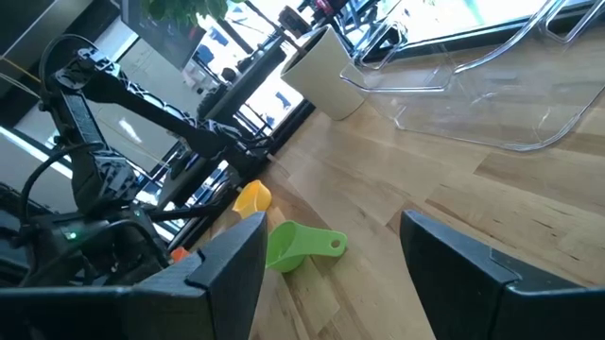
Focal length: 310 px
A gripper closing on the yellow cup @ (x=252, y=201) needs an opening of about 2.8 in.
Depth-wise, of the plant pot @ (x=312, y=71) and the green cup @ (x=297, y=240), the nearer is the green cup.
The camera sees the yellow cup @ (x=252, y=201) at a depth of 21.1 in.
